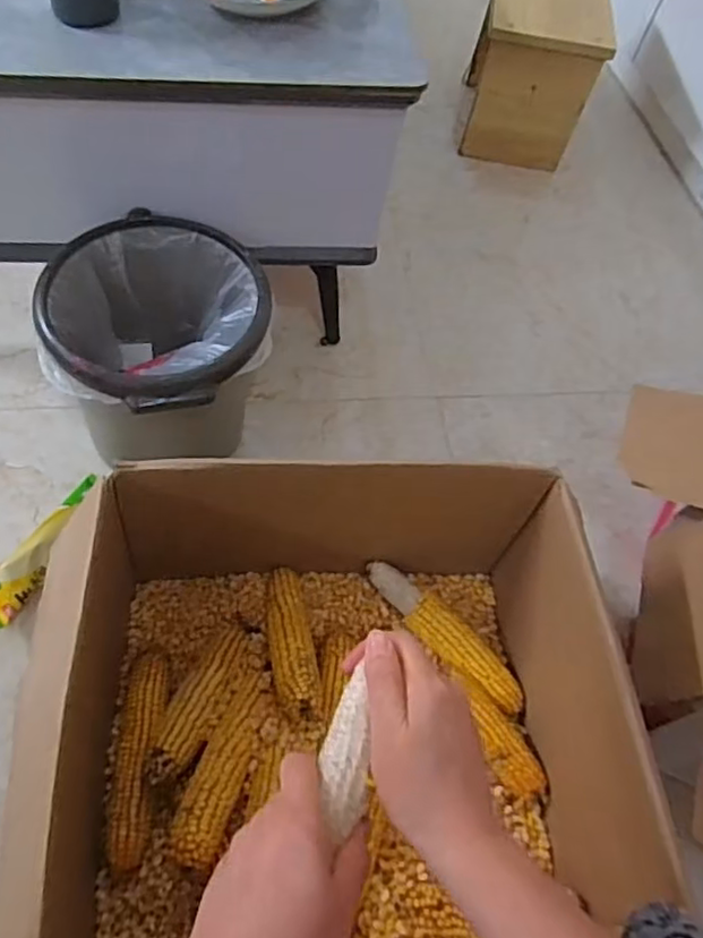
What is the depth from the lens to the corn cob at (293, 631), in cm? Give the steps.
Edges: (277, 569), (302, 711)
Actual span across the view ~ 16.1 cm
Apparent span = sqrt((302 - 277)**2 + (711 - 569)**2) = 144 px
Focal length ~ 720 px
Depth = focal length * actual span / apparent span = 720 * 16.1 / 144 = 80.5 cm
